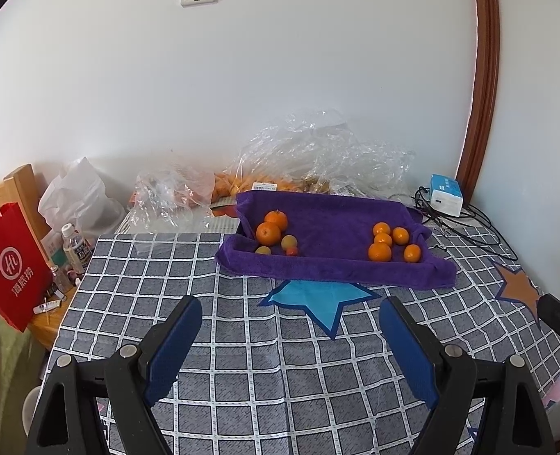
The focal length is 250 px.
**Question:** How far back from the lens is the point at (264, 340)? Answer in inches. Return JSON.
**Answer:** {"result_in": 11.1}

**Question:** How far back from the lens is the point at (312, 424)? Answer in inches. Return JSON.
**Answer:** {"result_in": 7.7}

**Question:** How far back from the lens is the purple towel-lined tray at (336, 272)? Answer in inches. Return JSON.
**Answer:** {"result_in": 14.1}

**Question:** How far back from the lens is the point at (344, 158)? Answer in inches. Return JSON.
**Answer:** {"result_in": 22.5}

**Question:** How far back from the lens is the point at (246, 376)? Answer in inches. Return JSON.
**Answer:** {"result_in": 9.4}

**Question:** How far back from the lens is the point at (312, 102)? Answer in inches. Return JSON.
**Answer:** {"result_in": 21.8}

